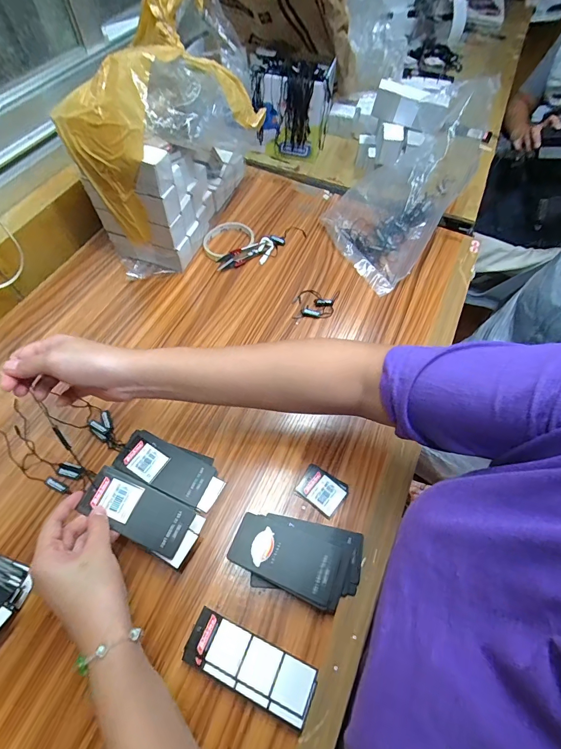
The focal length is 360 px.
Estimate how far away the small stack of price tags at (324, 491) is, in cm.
42.3
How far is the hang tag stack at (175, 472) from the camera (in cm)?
42.5
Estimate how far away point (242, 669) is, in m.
0.33
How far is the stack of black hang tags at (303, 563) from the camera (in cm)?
38.0
